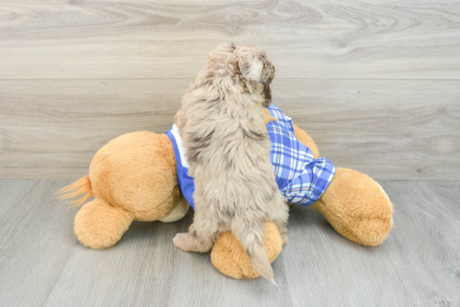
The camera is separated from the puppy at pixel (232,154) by 465mm.
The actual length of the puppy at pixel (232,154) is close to 290mm.
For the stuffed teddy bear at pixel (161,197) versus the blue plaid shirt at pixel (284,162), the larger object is the stuffed teddy bear.
